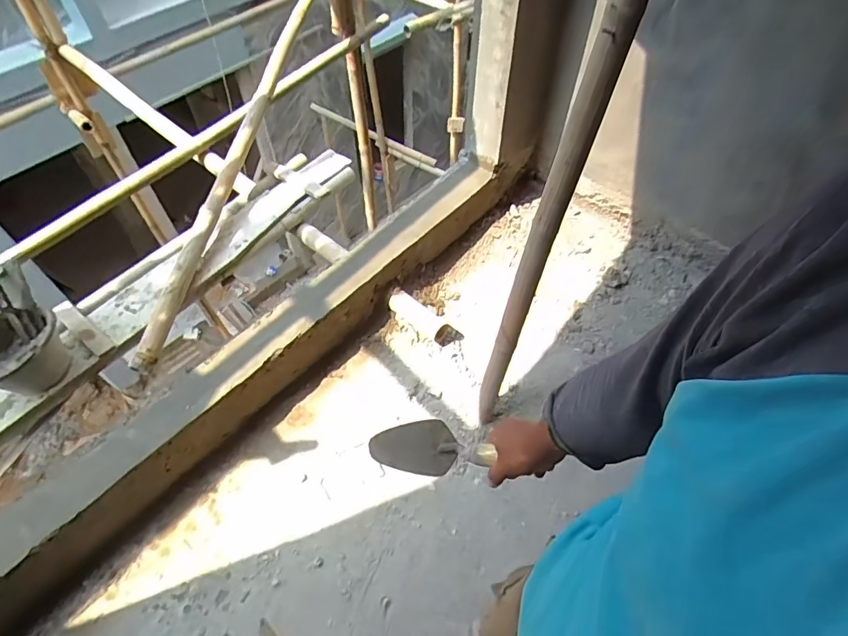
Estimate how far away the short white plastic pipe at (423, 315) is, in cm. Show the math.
Edge pixels: (391, 293), (462, 336)
Physical size ≈ 27.6 cm
Size in the image = sqrt((462 - 391)^2 + (336 - 293)^2) = 83 px
Focal length ≈ 500 px
Depth = focal length * physical size / size in the image = 500 * 27.6 / 83 = 166.3 cm
